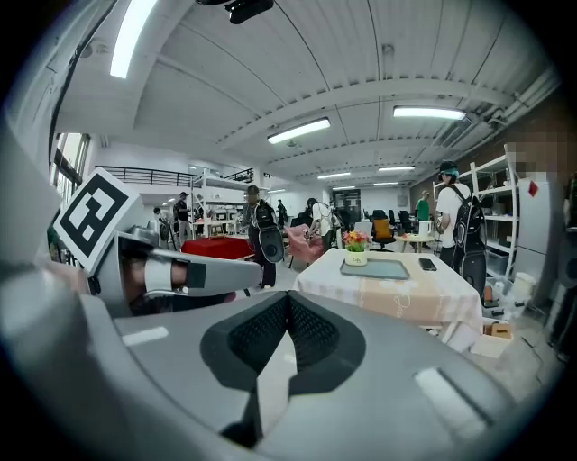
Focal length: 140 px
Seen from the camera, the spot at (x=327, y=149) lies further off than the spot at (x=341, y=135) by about 0.67m.
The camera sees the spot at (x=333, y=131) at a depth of 2.65m.
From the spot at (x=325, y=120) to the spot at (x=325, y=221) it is 1.61m.
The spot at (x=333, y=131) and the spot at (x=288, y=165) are 2.23m apart.
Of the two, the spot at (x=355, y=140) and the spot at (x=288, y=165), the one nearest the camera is the spot at (x=355, y=140).
